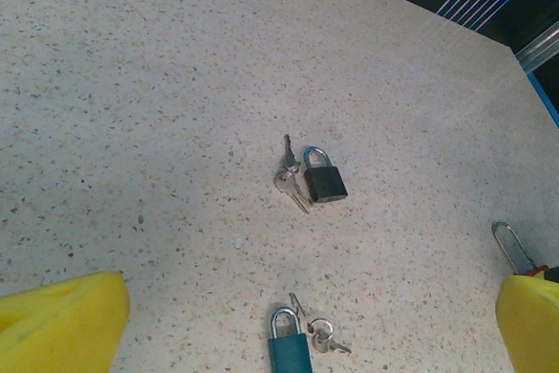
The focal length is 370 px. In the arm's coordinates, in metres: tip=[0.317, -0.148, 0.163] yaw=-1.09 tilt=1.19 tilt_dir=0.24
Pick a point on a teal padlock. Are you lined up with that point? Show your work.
Teal padlock: at (289, 351)
Going straight down, the gripper lands at: (167, 367)
Error right in the image: about 0.068 m
Error up in the image: about 0.013 m
Image right, in the arm's axes = (cos(yaw), sin(yaw)) = (cos(-1.09), sin(-1.09)) = (0.462, -0.887)
Image up, in the arm's axes = (-sin(yaw), cos(yaw)) = (0.887, 0.462)
Move = error right * image right + error up * image up = 0.068 * (0.462, -0.887) + 0.013 * (0.887, 0.462) = (0.043, -0.054) m
New position = tip + move = (0.317, -0.148) + (0.043, -0.054) = (0.360, -0.202) m
Distance to move = sqrt(0.043^2 + (-0.054)^2) = 0.069 m
Lined up (within 0.02 m)? 0.069 >= 0.02, so no
